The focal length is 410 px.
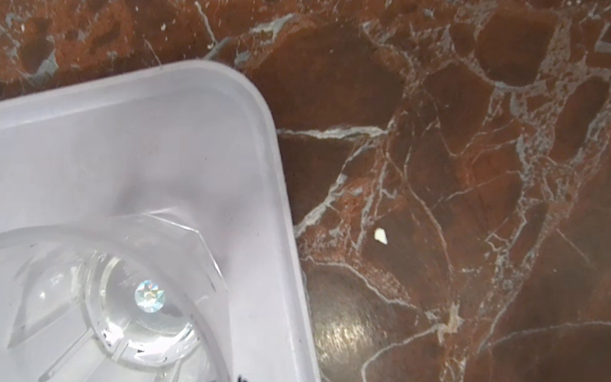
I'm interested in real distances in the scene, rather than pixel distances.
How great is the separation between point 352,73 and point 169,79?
0.279 ft

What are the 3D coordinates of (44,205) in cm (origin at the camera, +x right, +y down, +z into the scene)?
(-12.3, 0.7, 17.2)

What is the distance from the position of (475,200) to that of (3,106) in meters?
0.220

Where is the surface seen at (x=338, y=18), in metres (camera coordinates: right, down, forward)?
(0.013, -0.075, 0.193)

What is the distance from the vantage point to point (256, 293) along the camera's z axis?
0.644 feet

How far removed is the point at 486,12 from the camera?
0.673 ft

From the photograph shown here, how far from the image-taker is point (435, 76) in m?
0.204

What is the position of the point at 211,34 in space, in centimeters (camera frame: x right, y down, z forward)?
(-4.5, -6.9, 18.3)

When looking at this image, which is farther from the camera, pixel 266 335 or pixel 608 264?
pixel 608 264

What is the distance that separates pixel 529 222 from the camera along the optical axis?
21.7 cm

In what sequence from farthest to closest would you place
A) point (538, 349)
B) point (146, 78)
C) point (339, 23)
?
point (538, 349), point (339, 23), point (146, 78)

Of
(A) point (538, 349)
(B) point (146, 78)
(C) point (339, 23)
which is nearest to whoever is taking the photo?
(B) point (146, 78)

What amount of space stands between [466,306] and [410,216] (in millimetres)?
48

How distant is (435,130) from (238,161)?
0.304 ft

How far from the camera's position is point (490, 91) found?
0.209 metres

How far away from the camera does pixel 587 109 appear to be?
0.713 ft

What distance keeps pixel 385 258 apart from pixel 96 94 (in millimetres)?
154

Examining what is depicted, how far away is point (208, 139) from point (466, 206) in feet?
0.410

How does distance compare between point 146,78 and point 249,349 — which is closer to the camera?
point 146,78

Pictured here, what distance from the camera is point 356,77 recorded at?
0.647 feet

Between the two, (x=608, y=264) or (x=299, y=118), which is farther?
(x=608, y=264)

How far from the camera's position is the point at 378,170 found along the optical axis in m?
0.203

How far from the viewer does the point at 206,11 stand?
0.598ft
